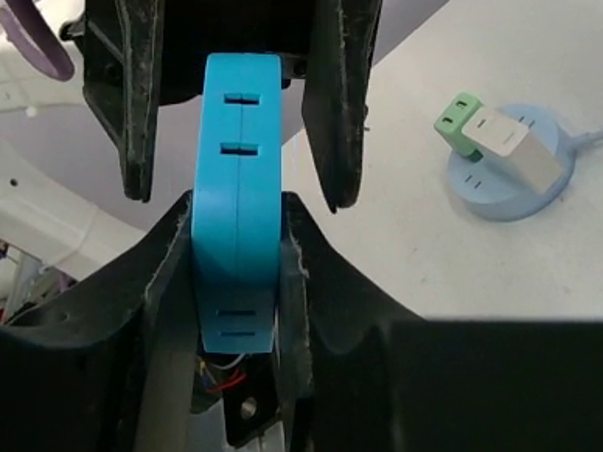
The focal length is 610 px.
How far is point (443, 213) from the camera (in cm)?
55.8
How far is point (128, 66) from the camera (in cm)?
15.5
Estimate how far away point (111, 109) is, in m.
0.19
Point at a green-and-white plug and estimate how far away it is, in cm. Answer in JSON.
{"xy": [484, 134], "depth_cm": 45.9}
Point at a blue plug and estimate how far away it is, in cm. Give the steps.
Position in the image: (240, 129)
Opposite edges: (236, 55), (236, 353)
Apparent span = 353 - 55 = 298 px
Physical span: about 6.6 cm
Depth = focal length * physical span / apparent span = 610 * 6.6 / 298 = 13.5 cm
